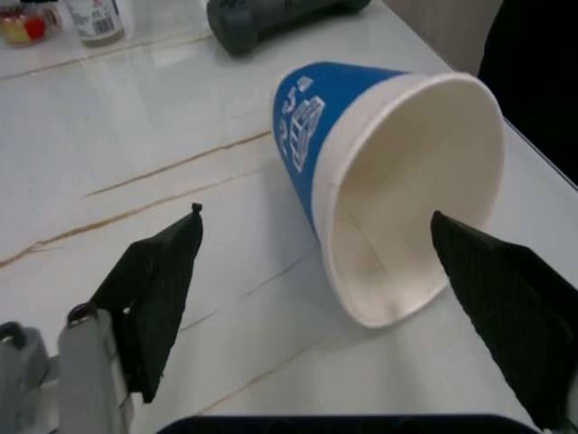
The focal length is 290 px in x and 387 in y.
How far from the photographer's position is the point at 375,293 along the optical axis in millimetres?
155

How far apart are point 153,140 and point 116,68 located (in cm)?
14.7

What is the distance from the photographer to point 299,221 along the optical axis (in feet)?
0.621

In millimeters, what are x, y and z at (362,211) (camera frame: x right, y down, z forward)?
(46, -4, 181)

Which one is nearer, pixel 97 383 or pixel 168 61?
pixel 97 383

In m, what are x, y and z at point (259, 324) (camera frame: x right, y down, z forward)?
(-0.014, 0.041, 0.152)

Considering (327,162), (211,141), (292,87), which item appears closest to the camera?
(327,162)

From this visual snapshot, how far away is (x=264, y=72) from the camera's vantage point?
313 millimetres

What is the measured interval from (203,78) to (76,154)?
13.3 centimetres

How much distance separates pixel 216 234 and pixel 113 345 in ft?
0.381

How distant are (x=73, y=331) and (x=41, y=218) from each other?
183 millimetres

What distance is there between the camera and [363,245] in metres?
0.173

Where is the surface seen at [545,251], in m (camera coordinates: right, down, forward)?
(0.148, 0.014, 0.166)

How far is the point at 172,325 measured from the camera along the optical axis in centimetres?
9.5

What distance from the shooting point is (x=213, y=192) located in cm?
21.1

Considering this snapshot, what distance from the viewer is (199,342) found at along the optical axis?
0.484ft

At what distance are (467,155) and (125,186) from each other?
0.223 meters

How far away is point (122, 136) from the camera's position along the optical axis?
0.257 meters

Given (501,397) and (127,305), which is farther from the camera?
(501,397)

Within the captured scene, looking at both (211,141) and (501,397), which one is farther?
(211,141)

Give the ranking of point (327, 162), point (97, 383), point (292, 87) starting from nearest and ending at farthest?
point (97, 383), point (327, 162), point (292, 87)

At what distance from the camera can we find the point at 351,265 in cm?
16.5

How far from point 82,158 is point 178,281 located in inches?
7.95
